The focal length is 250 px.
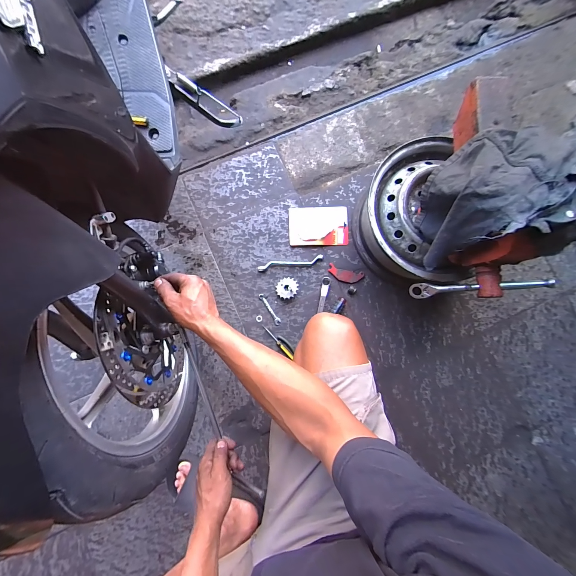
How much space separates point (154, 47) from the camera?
491 millimetres

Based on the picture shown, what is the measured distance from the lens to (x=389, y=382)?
71.1cm

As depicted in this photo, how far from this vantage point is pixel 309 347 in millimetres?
460

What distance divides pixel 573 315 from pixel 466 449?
0.525 meters

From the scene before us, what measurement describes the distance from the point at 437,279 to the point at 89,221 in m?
0.679

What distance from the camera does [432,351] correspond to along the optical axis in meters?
0.717

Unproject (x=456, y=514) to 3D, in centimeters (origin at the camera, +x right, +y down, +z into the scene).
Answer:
(13.1, 17.5, 19.7)

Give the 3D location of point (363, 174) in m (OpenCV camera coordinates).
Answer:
(0.225, -0.338, 0.760)

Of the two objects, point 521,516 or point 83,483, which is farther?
point 521,516

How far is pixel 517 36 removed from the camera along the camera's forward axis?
2.722 feet

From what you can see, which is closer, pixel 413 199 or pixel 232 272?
pixel 413 199

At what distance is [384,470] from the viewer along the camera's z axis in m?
0.253

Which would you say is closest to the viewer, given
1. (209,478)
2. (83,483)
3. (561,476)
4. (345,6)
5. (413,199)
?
(83,483)

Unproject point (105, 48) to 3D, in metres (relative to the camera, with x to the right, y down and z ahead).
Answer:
(-0.344, -0.452, 0.480)

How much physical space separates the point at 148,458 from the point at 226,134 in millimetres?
853

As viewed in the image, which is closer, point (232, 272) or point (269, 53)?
point (232, 272)

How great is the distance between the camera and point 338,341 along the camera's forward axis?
0.441m

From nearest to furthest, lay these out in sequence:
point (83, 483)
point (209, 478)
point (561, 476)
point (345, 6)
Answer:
point (83, 483), point (209, 478), point (561, 476), point (345, 6)

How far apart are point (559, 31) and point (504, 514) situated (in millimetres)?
1463

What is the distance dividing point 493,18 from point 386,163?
82.2 centimetres

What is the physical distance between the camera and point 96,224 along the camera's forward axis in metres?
0.351

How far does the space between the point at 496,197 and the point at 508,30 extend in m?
0.922

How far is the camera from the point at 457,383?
0.711m
